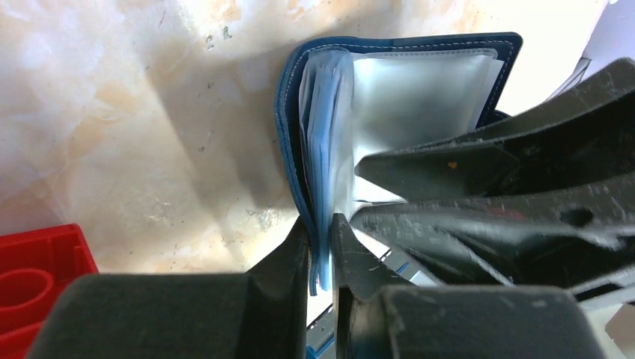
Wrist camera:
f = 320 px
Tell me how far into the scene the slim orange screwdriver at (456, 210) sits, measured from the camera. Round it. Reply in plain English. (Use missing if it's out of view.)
missing
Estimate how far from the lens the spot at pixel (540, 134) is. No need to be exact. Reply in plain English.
Its depth is about 138 mm.
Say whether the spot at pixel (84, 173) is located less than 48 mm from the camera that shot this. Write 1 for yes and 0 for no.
0
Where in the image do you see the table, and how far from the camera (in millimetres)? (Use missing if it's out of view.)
(112, 112), 101 mm
